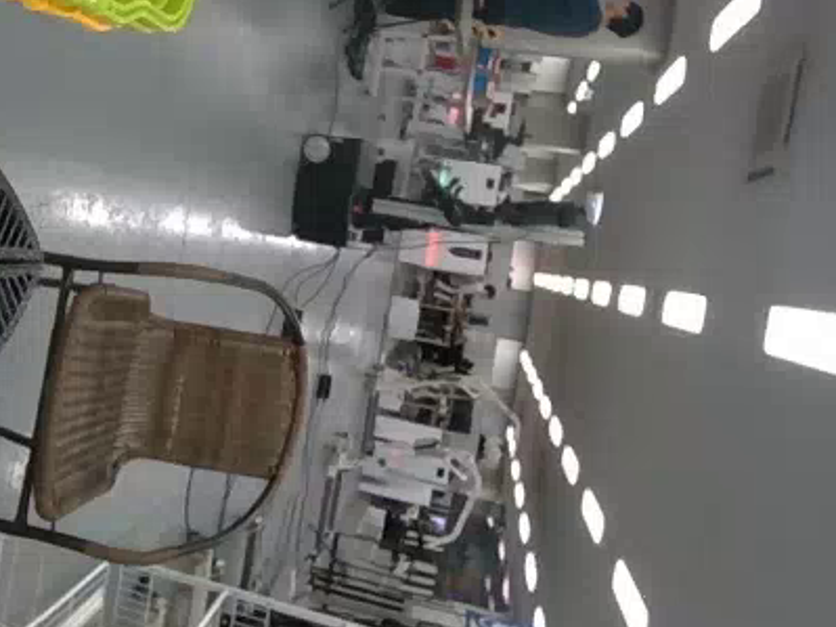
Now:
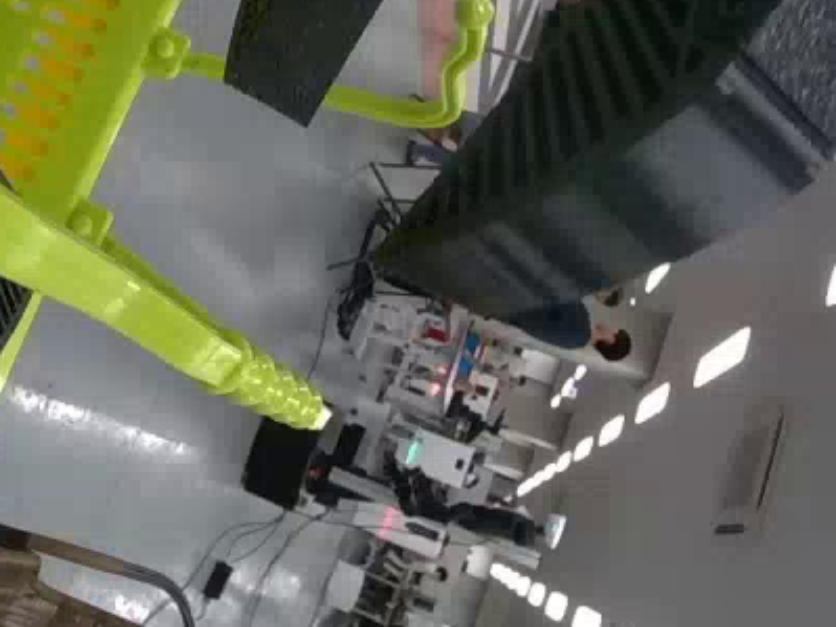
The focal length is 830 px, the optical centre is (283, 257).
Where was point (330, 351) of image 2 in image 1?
[346, 95]
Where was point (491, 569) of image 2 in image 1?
[534, 279]
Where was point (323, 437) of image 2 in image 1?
[360, 172]
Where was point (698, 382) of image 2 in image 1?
[714, 47]
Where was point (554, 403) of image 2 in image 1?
[571, 109]
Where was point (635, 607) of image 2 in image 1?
[678, 267]
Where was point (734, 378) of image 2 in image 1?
[751, 32]
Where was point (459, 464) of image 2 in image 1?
[490, 183]
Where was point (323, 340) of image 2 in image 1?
[338, 85]
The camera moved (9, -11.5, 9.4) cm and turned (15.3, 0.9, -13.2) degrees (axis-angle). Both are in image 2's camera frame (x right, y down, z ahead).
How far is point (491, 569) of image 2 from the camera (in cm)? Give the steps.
Match in image 1: (534, 279)
Lens distortion: small
Corrected for the turn = (534, 279) rotated by (-15.3, -0.9, 13.2) degrees = (494, 565)
Disparity in y = 565 - 569 = -4 px, too small to triangulate
Depth by eye ≈ 950.2 cm
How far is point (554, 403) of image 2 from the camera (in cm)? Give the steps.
Match in image 1: (571, 109)
Lens distortion: small
Corrected for the turn = (571, 109) rotated by (-15.3, -0.9, 13.2) degrees = (557, 398)
Disparity in y = 398 - 403 = -5 px, too small to triangulate
Depth by eye ≈ 1069.5 cm
